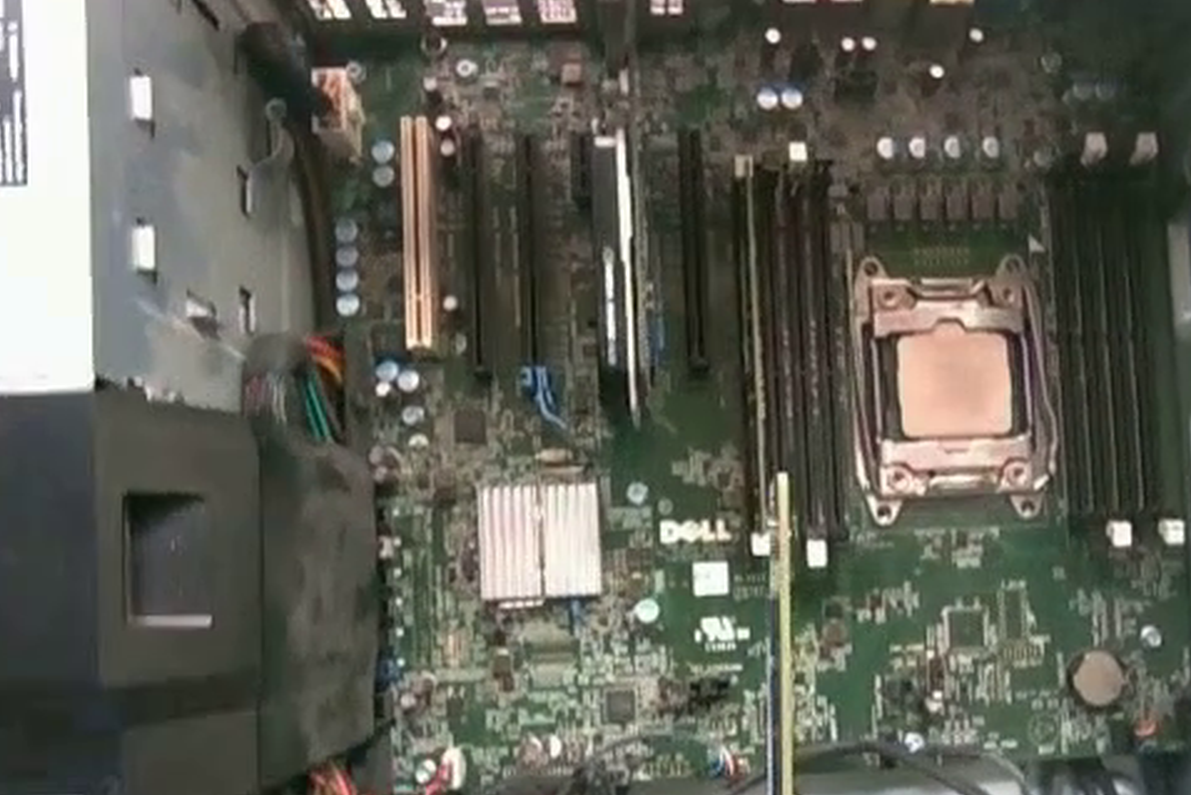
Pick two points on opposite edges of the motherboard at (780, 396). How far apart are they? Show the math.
Actual size ≈ 31.1 cm
Edge pixels: (355, 420), (1169, 376)
Size in pixels = √((1169 - 355)² + (420 - 376)²) = 815 px
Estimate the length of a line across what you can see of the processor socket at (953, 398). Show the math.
Actual size ≈ 8.1 cm
Edge pixels: (950, 280), (956, 492)
Size in pixels = √((956 - 950)² + (492 - 280)²) = 212 px
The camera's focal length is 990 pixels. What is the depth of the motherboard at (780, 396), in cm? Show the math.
Depth = focal length · actual size / size in pixels = 990 · 31.1 / 815 = 37.8 cm
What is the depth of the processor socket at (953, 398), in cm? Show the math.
Depth = focal length · actual size / size in pixels = 990 · 8.1 / 212 = 37.8 cm
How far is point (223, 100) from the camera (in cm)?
29.8
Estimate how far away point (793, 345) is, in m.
0.374
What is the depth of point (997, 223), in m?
0.383
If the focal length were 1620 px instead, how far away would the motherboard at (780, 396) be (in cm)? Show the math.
Depth = focal length · actual size / size in pixels = 1620 · 31.1 / 815 = 61.8 cm
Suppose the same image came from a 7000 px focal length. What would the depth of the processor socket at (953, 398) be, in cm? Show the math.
Depth = focal length · actual size / size in pixels = 7000 · 8.1 / 212 = 267.5 cm
